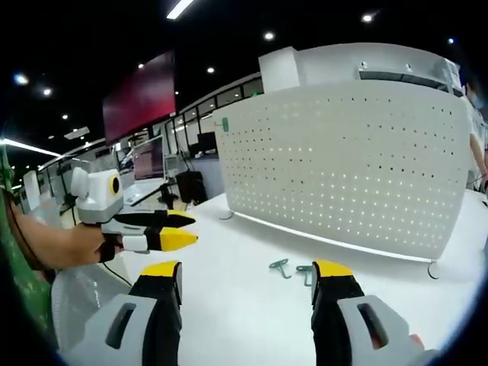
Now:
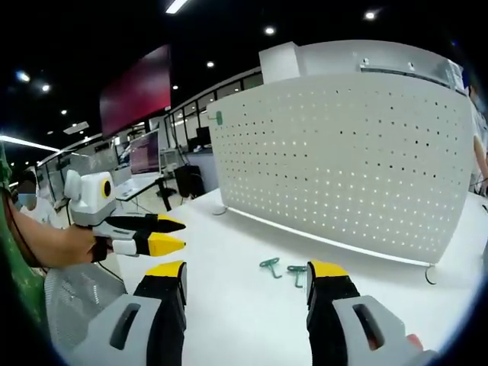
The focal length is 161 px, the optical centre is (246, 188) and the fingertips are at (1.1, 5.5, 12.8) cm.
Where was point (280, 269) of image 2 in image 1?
[289, 269]
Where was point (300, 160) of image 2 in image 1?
[306, 165]
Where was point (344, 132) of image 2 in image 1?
[346, 137]
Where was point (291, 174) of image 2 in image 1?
[297, 178]
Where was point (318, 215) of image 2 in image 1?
[323, 217]
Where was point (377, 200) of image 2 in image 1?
[379, 200]
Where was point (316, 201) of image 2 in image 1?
[321, 204]
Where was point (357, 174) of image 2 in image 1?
[360, 177]
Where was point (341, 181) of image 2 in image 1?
[345, 184]
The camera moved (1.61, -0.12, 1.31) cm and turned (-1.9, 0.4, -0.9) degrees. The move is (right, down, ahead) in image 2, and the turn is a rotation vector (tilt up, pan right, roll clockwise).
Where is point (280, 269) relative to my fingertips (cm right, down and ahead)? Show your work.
In image 1: (289, 269)
Lens distortion: too large to triangulate
Estimated depth ≈ 29.8 cm
Right of the camera ≈ 6.9 cm
Down from the camera ≈ 16.8 cm
Offset = (right, down, depth) - fingertips = (6.9, 16.8, 29.8) - (1.1, 5.5, 12.8) = (5.8, 11.3, 17.0) cm
Would closing now pinch that exact spot? no
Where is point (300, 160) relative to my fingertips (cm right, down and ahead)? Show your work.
In image 1: (306, 165)
Lens distortion: small
With the camera's turn undone = (306, 165) rotated by (1.9, -0.4, 0.9) degrees = (305, 161)
Parallax in x = 305 - 300 = 5 px, too small to triangulate
Estimated depth ≈ 32.7 cm
Right of the camera ≈ 11.5 cm
Down from the camera ≈ -5.9 cm
Offset = (right, down, depth) - fingertips = (11.5, -5.9, 32.7) - (1.1, 5.5, 12.8) = (10.4, -11.4, 19.9) cm
Would closing now pinch that exact spot? no
